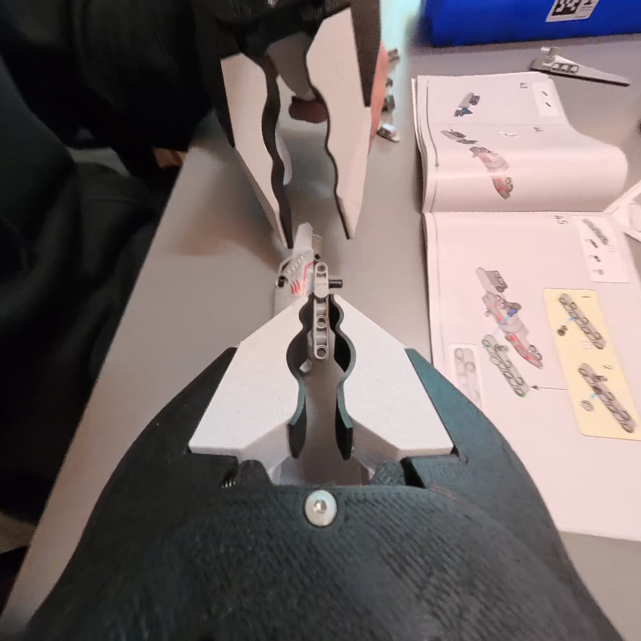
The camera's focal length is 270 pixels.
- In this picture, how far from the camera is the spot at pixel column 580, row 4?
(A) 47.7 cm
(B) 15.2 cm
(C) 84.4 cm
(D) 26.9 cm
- D
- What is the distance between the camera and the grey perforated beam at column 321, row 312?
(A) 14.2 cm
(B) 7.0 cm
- A
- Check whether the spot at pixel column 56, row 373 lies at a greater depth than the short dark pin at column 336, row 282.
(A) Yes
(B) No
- A
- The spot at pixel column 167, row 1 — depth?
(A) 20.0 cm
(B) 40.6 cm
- A
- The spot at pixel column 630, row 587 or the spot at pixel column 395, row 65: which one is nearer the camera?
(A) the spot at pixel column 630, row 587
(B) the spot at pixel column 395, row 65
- A
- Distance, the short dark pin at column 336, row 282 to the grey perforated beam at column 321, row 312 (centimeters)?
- 2.1 cm
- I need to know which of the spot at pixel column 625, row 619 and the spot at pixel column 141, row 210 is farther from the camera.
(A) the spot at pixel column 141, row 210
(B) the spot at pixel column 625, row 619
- A
